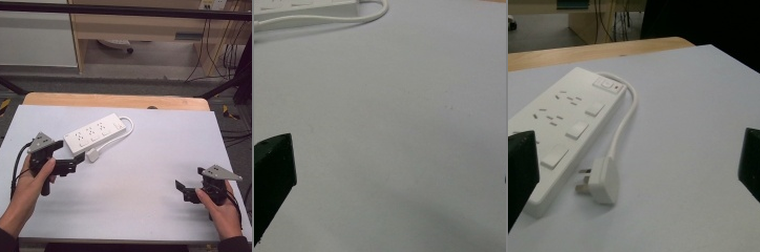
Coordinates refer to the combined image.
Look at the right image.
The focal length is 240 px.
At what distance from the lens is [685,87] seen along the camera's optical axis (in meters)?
0.432

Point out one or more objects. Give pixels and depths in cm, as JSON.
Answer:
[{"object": "strip", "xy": [557, 126], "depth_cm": 25.0}, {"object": "plug", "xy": [601, 179], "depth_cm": 20.2}]

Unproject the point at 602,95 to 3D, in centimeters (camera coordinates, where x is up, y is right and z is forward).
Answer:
(4.0, -4.2, 31.1)

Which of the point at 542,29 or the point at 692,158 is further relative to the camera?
the point at 542,29

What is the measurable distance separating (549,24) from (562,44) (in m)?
0.404

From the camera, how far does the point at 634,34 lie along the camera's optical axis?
208.9 cm

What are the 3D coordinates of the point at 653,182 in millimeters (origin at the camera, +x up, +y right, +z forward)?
(-62, 21, 260)

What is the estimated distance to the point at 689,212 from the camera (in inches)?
9.56

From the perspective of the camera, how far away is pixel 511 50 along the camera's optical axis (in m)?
1.587

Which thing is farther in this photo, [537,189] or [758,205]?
[758,205]

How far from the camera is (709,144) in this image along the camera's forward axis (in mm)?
330

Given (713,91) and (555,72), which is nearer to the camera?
(555,72)

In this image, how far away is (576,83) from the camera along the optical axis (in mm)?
319

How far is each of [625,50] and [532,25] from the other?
1.788 metres

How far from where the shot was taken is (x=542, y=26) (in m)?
1.973

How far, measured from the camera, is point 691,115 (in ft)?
1.219

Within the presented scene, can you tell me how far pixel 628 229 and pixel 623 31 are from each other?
1985 mm

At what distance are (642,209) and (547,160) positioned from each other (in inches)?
4.09
